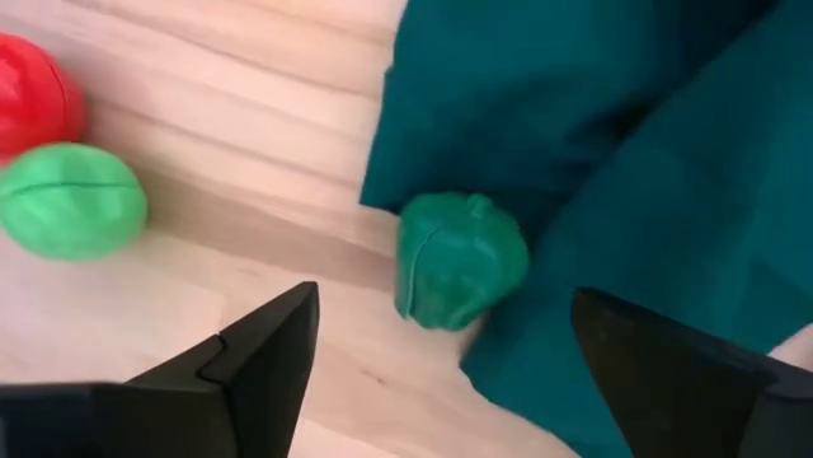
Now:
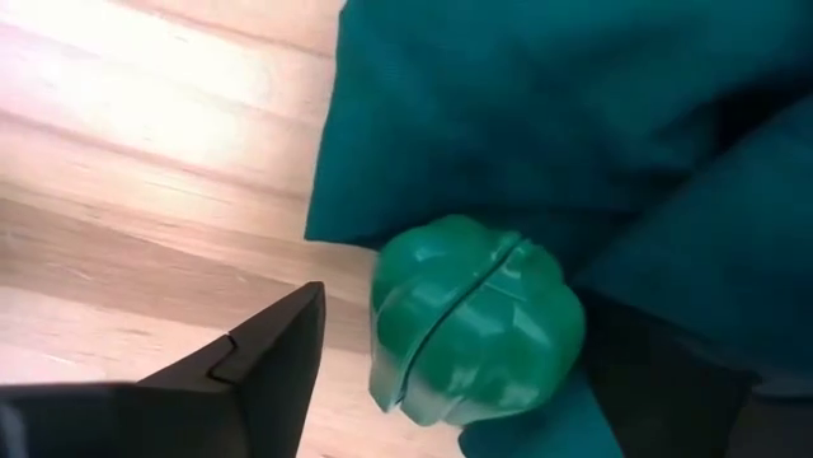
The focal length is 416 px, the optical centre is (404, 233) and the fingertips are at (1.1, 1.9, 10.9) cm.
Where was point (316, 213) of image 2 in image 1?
[366, 189]
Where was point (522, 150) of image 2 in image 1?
[488, 149]
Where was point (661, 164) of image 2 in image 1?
[576, 159]
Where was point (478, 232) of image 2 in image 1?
[460, 195]
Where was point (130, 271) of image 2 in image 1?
[249, 230]
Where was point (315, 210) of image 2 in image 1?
[365, 188]
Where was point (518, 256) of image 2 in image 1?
[480, 205]
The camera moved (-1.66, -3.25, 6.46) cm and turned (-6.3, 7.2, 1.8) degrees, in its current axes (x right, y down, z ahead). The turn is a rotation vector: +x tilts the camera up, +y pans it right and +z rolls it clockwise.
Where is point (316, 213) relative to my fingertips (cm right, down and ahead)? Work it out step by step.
Same point in image 1: (366, 189)
Lens distortion: small
Without the rotation = (366, 189) rotated by (6.3, -7.2, -1.8) degrees = (309, 143)
Parallax in y = 143 - 213 = -70 px
Pixels from centre = 143 - 233 = -90 px
Depth = (focal length · move down - pixels from centre · move ahead) / parallax = (416 · (-3.25) - (-90) · 6.46) / (-70) = (-1352 - (-581.4)) / (-70) = -770.6 / (-70) = 11.0 cm
Right of the camera = (x - centre x) · depth / focal length = (316 - 404) · 11.0 / 416 = -2.3 cm
Down from the camera = (y - centre y) · depth / focal length = (213 - 233) · 11.0 / 416 = -0.5 cm
Offset = (right, down, depth) - fingertips = (-2.3, -0.5, 11.0) - (1.1, 1.9, 10.9) = (-3.4, -2.4, 0.1) cm
If I closed now, would that point be between the fingertips? no
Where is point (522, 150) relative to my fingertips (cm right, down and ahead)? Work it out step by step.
Same point in image 1: (488, 149)
Lens distortion: small
Without the rotation = (488, 149) rotated by (6.3, -7.2, -1.8) degrees = (433, 100)
Parallax in x = 433 - 522 = -89 px
Pixels from centre = 433 - 404 = 29 px
Depth = (focal length · move right - pixels from centre · move ahead) / parallax = (416 · (-1.66) - 29 · 6.46) / (-89) = (-690.56 - 187.34) / (-89) = -877.9 / (-89) = 9.9 cm
Right of the camera = (x - centre x) · depth / focal length = (522 - 404) · 9.9 / 416 = 2.8 cm
Down from the camera = (y - centre y) · depth / focal length = (150 - 233) · 9.9 / 416 = -2.0 cm
Offset = (right, down, depth) - fingertips = (2.8, -2.0, 9.9) - (1.1, 1.9, 10.9) = (1.7, -3.9, -1.0) cm
If I closed now, would that point be between the fingertips? no
